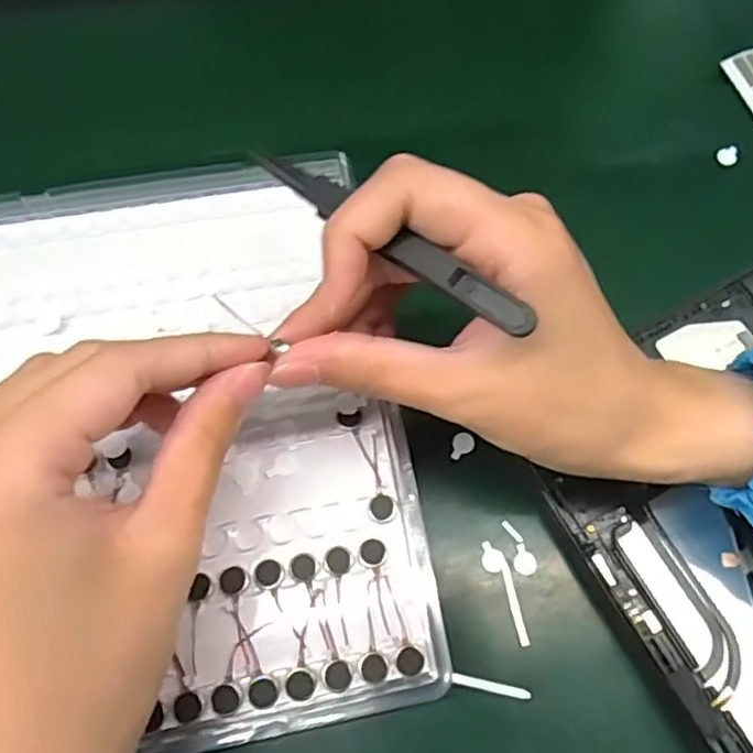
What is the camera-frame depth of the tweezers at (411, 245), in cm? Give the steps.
Edges: (254, 154), (535, 330)
Physical size parallel to the image plane ≈ 9.8 cm
Size in pixels = sqrt((535 - 254)^2 + (330 - 154)^2) = 332 px
Focal length ≈ 680 px
Depth = focal length * physical size / size in pixels = 680 * 9.8 / 332 = 20.1 cm
